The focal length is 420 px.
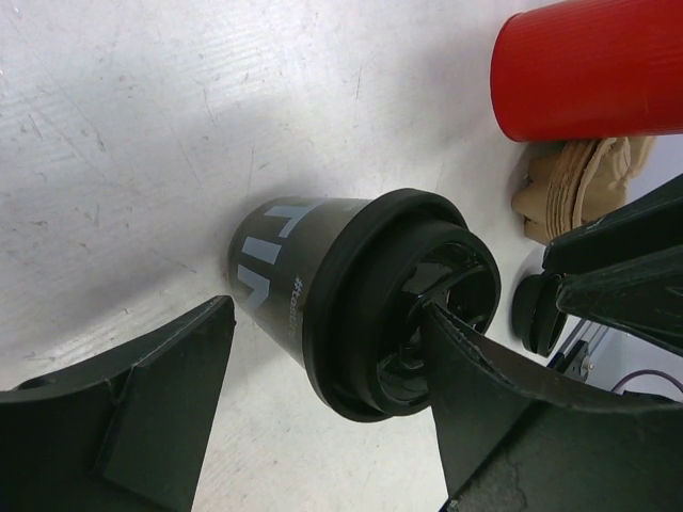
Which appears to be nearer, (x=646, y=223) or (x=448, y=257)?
(x=448, y=257)

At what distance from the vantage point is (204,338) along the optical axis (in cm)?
11.9

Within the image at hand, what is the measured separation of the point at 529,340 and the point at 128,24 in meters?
0.394

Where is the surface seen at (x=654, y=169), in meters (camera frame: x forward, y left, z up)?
(0.594, -0.452, 0.132)

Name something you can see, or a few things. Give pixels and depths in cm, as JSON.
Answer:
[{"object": "red cup", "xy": [587, 64], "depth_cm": 28.3}]

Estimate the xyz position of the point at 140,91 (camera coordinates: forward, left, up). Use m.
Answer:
(0.170, 0.081, 0.070)

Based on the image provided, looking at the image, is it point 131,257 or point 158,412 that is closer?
point 158,412

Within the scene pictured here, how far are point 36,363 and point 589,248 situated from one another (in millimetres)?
232

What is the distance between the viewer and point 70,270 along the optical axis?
16.5 cm

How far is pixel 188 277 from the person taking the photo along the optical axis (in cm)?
19.7

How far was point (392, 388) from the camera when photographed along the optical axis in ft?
0.450

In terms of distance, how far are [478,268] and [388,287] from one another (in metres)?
0.044

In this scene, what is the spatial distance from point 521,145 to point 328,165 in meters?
0.221

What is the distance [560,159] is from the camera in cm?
35.3

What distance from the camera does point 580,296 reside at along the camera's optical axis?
0.530ft

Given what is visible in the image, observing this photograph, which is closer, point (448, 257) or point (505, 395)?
point (505, 395)

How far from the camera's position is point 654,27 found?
25.3cm

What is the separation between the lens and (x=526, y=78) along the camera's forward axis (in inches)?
12.32
